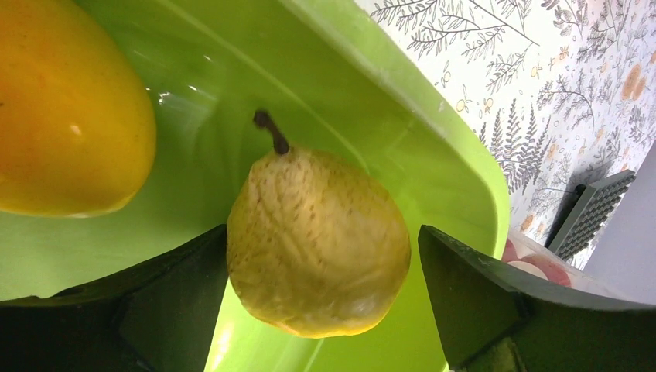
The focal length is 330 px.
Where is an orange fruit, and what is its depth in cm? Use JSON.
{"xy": [62, 108], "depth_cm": 6.7}
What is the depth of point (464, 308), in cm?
9.8
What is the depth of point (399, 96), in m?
0.07
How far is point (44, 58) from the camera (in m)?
0.06
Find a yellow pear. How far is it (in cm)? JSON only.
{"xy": [317, 240], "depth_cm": 10.5}
